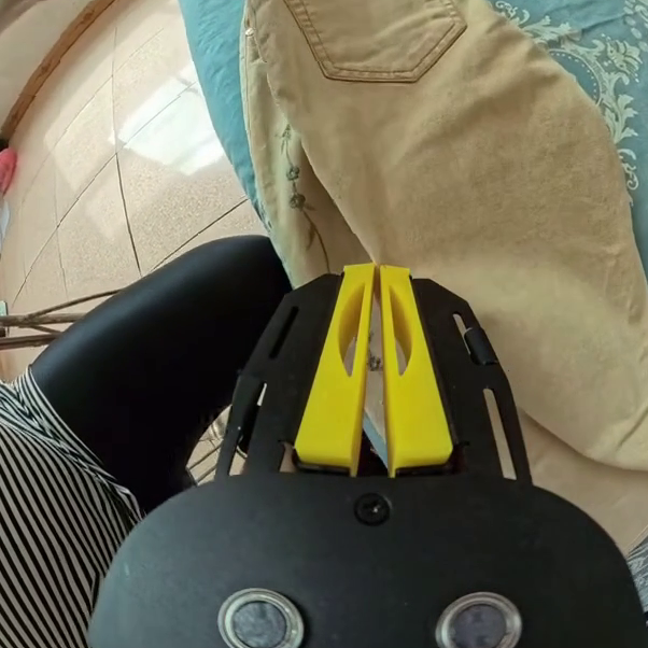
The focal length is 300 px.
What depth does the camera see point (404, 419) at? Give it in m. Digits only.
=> 0.068
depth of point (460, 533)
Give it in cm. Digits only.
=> 4.3
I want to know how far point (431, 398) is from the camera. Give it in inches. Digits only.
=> 2.8
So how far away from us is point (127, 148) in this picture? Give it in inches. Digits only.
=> 39.0
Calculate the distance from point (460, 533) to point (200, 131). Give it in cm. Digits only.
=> 119.1
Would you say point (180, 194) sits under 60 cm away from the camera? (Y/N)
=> N.
